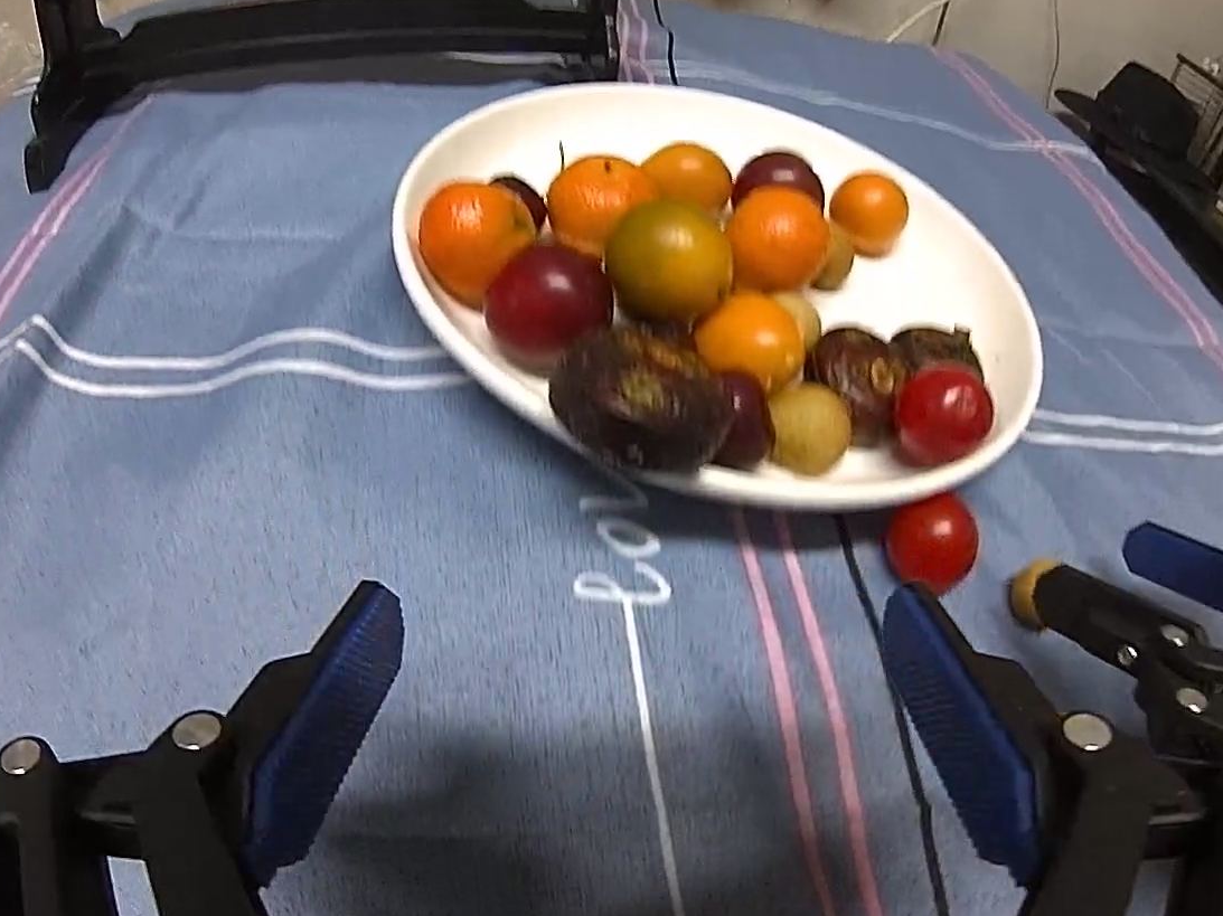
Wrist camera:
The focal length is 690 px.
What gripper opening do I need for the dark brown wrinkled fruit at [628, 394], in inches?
Maybe 1.6 in.
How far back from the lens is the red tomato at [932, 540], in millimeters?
The depth is 182 mm.
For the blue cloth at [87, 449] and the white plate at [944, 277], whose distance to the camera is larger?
My answer is the white plate.
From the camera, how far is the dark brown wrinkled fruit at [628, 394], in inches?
I'd say 5.7 in.
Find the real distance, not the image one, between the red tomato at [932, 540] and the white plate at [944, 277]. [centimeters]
It comes to 15.8 cm.
